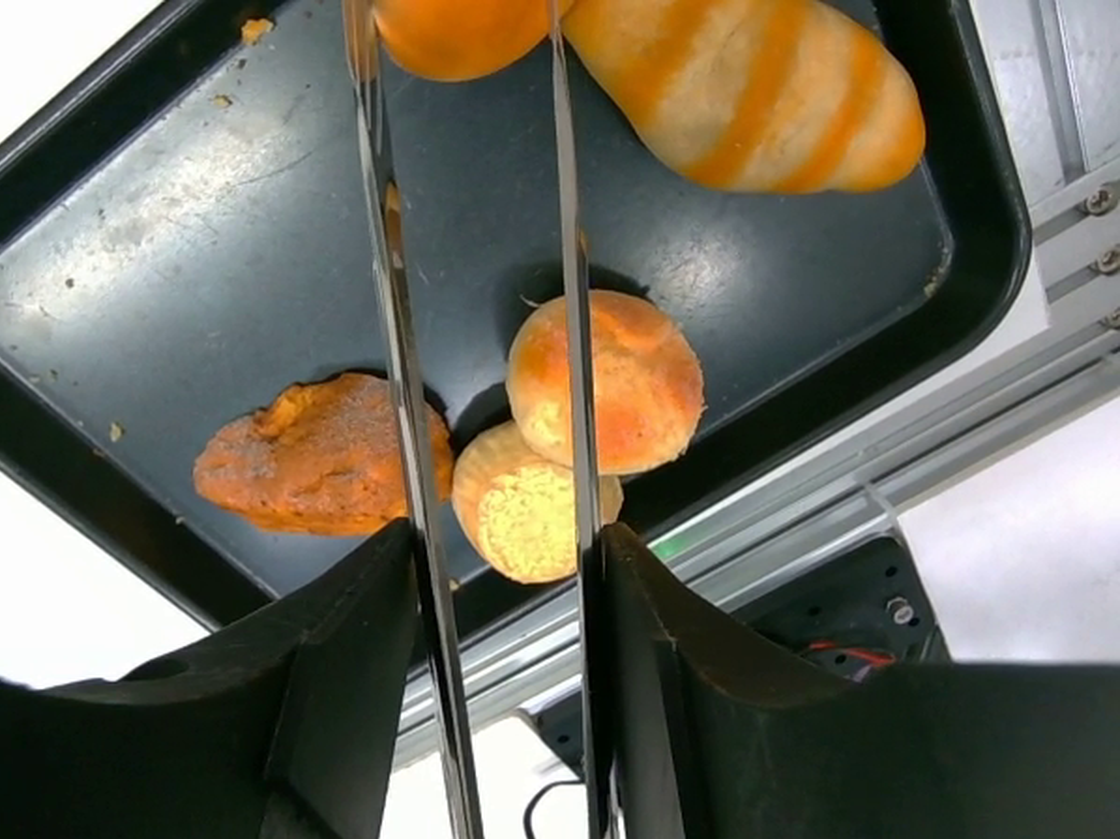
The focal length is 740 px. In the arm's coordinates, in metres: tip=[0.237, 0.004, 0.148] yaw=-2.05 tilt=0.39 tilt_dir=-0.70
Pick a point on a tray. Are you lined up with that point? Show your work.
Tray: pixel (152, 263)
Going straight down, the gripper lands at: (490, 319)
Gap right in the image ≈ -0.114 m
Gap up in the image ≈ 0.026 m
Image right, in the arm's axes = (cos(yaw), sin(yaw)) = (cos(-2.05), sin(-2.05)) = (-0.461, -0.887)
Image up, in the arm's axes = (-sin(yaw), cos(yaw)) = (0.887, -0.461)
Move = gap right · image right + gap up · image up = -0.114 · (-0.461, -0.887) + 0.026 · (0.887, -0.461) = (0.076, 0.089) m
New position = tip + move = (0.237, 0.004) + (0.076, 0.089) = (0.313, 0.093) m
Distance to move = √(0.076² + 0.089²) = 0.117 m
Lined up (within 0.02 m)? 0.117 ≥ 0.02, so no
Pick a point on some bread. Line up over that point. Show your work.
Bread: pixel (647, 373)
Going straight down, the gripper lands at: (490, 319)
Gap right in the image ≈ 0.049 m
Gap up in the image ≈ -0.006 m
Image right, in the arm's axes = (cos(yaw), sin(yaw)) = (cos(-2.05), sin(-2.05)) = (-0.461, -0.887)
Image up, in the arm's axes = (-sin(yaw), cos(yaw)) = (0.887, -0.461)
Move = gap right · image right + gap up · image up = 0.049 · (-0.461, -0.887) + (-0.006) · (0.887, -0.461) = (-0.028, -0.041) m
New position = tip + move = (0.237, 0.004) + (-0.028, -0.041) = (0.209, -0.037) m
Distance to move = √((-0.028)² + (-0.041)²) = 0.050 m
Already lined up (within 0.02 m)? 0.050 ≥ 0.02, so no
